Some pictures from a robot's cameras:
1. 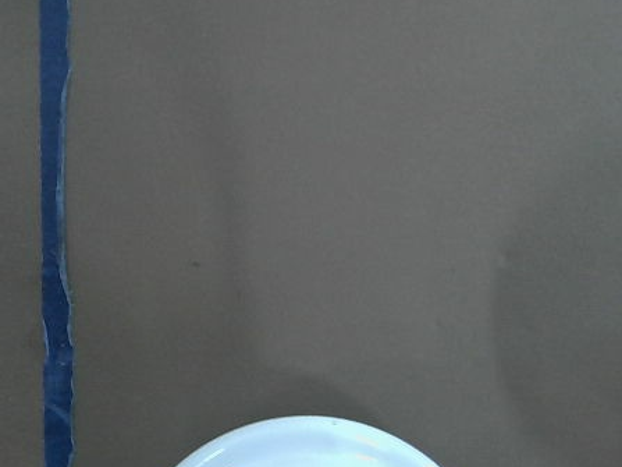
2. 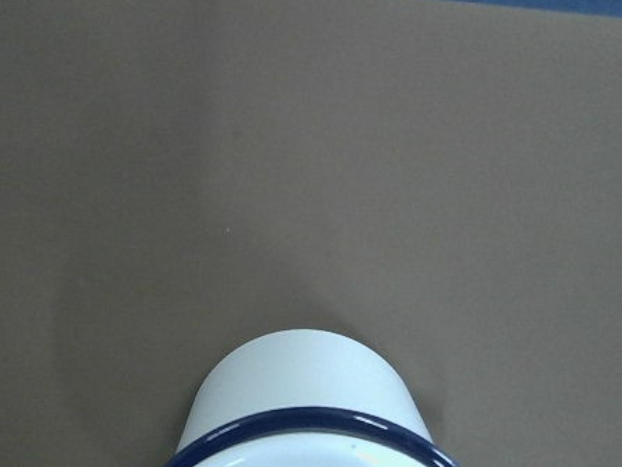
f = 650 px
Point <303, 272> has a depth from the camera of 0.28 m.
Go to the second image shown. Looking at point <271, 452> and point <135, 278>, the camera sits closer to point <271, 452>.
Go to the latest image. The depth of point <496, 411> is 0.29 m.
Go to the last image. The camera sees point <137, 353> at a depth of 0.28 m.
